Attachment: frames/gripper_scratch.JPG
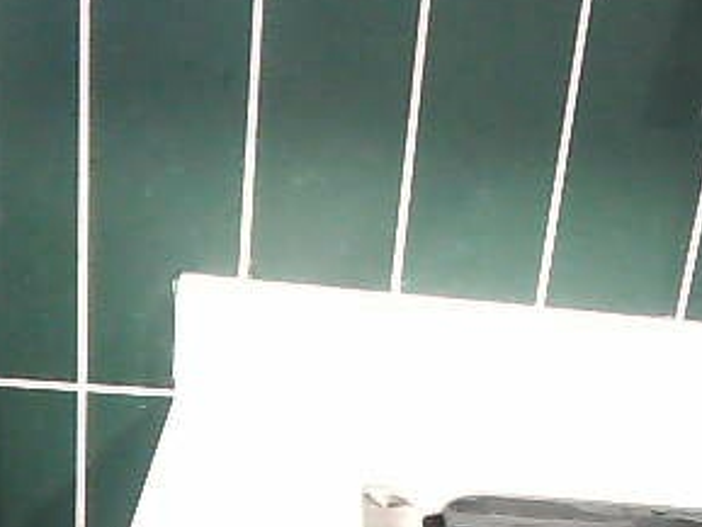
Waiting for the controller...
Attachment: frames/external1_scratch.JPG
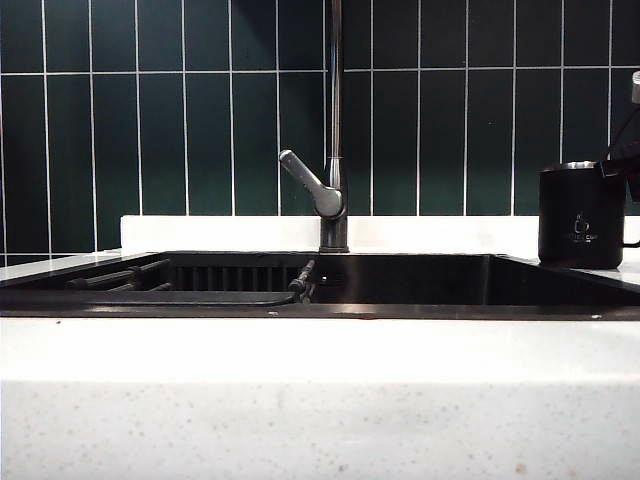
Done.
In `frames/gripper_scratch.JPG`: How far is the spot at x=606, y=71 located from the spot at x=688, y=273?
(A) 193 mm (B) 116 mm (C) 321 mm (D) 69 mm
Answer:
B
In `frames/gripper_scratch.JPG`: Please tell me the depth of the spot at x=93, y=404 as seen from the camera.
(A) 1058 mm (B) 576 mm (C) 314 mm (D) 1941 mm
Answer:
B
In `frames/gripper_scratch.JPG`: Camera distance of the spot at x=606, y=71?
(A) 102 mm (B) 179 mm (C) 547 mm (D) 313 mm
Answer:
C
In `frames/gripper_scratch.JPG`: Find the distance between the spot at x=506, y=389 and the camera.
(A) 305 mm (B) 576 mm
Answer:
B
